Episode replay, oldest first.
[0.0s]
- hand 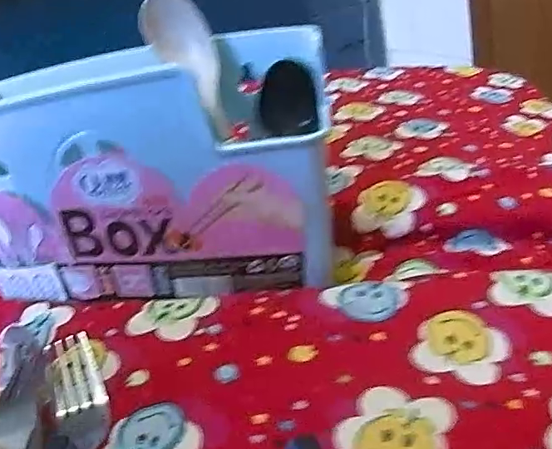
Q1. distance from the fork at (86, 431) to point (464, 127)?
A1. Around 0.322m.

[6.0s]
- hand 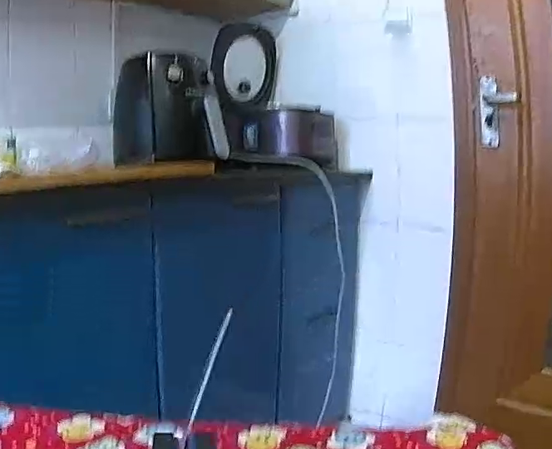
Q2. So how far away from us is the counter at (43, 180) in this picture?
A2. Somewhere near 0.654m.

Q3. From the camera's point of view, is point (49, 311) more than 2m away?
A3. no

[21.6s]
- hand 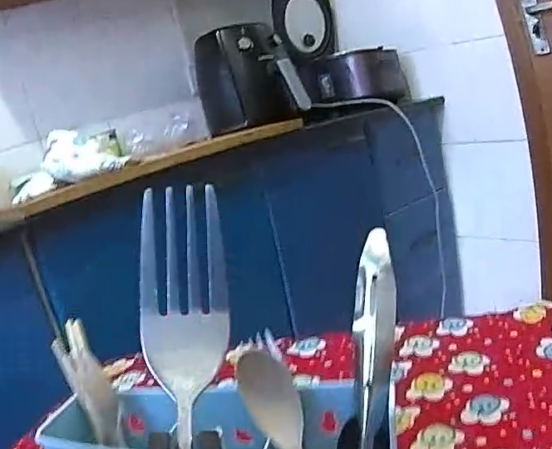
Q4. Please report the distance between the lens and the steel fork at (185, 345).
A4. Depth: 0.143m.

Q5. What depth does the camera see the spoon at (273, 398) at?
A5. It's about 0.251m away.

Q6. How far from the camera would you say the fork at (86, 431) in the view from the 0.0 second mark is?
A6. Estimated at 0.170m.

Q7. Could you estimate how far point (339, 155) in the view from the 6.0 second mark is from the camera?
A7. I'd estimate 1.516m.

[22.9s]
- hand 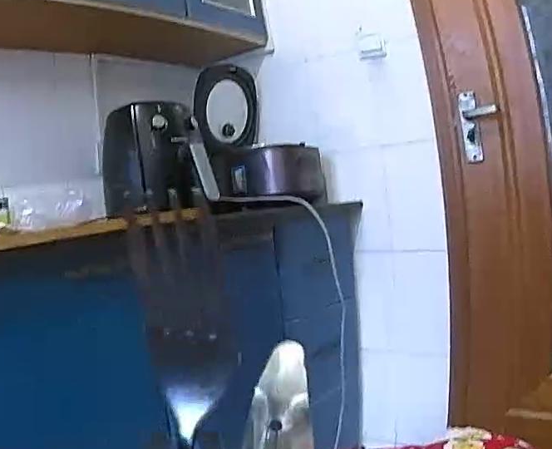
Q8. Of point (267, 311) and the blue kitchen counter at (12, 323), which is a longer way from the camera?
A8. Point (267, 311) sits farther back.

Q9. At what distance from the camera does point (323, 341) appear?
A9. 1.323m or so.

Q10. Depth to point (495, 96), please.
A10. I'd say 1.201m.

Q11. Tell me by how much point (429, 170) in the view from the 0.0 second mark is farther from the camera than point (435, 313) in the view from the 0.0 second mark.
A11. About 0.102m.

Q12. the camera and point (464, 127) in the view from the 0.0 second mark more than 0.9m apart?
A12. no

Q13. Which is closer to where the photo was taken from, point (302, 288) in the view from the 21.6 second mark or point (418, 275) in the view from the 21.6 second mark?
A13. That would be point (302, 288) in the view from the 21.6 second mark.

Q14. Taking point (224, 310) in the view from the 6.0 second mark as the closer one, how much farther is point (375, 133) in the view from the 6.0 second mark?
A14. That's about 0.412m.

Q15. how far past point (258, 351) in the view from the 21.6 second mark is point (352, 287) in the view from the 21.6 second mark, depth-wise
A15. Around 0.958m, I think.

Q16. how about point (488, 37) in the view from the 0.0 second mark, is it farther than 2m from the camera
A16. no

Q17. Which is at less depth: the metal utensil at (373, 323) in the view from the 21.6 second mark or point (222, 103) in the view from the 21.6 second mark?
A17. The metal utensil at (373, 323) in the view from the 21.6 second mark.

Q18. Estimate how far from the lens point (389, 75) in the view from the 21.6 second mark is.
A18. 1.415m from the camera.

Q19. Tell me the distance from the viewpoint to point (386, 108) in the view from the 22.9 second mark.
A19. It's roughly 1.406m from the lens.

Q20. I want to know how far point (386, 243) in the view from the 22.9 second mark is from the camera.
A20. 1.443m or so.

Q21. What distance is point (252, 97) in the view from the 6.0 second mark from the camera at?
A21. The depth is 1.530m.

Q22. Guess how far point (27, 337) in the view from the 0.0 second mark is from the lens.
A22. The depth is 0.221m.

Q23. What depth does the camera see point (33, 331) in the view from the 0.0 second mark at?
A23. About 0.227m.

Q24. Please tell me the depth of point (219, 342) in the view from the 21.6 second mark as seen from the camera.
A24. It's roughly 0.144m from the lens.

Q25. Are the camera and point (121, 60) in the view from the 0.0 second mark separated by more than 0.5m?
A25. no

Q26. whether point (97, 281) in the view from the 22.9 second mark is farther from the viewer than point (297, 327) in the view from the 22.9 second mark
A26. no

